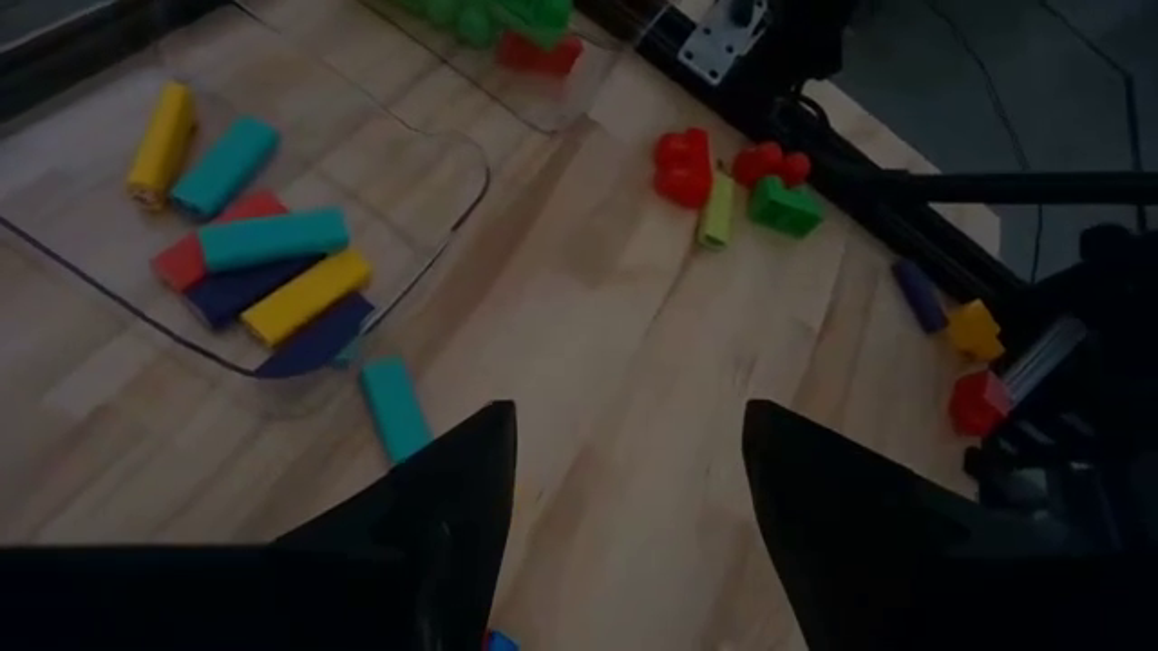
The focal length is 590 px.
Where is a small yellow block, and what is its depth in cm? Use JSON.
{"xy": [974, 331], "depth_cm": 56.9}
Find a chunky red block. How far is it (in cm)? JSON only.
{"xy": [681, 181], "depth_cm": 49.5}
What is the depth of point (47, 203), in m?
0.320
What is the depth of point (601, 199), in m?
0.478
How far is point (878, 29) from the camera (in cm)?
269.6
